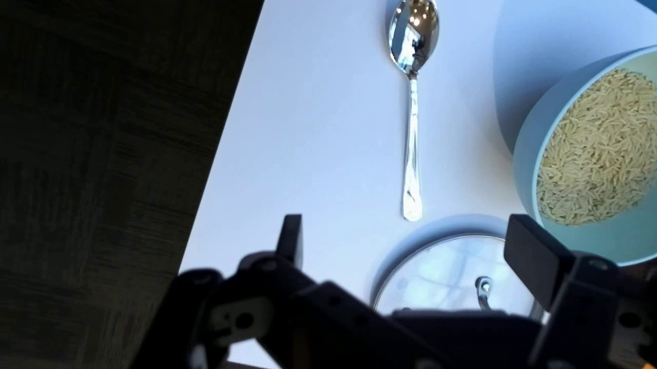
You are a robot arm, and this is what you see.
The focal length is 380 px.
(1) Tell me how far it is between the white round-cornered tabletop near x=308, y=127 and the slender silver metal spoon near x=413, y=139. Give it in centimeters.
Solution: 8.3
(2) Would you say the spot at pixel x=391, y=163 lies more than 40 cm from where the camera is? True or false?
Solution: false
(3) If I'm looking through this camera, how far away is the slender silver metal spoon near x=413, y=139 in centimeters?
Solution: 29.6
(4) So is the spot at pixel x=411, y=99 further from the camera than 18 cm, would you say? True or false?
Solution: true
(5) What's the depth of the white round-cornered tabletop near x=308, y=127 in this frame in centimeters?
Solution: 28.7
